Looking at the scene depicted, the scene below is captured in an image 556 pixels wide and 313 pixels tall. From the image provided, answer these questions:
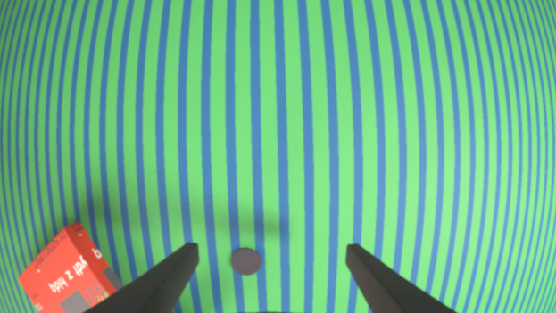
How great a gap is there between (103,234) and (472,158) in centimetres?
31.4

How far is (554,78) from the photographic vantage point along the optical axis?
183 millimetres

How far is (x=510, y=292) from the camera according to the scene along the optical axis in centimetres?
19.0

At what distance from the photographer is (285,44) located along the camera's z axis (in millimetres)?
181

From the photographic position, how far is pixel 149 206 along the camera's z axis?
0.18 metres

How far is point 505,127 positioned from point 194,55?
274 mm

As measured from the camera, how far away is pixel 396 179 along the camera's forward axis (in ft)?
0.61

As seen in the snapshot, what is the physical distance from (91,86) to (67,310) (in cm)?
20.3

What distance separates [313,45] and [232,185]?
0.377ft

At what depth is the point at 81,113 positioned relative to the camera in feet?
0.59

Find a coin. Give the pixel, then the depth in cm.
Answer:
(245, 261), 18.4 cm

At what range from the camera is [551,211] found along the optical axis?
7.40 inches

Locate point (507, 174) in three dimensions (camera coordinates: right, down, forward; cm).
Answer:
(21.2, 1.6, 18.6)

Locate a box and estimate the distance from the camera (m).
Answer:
(69,275), 0.162 m

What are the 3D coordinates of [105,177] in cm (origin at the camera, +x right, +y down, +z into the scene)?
(-13.6, 1.6, 18.3)

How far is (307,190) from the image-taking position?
7.26 inches
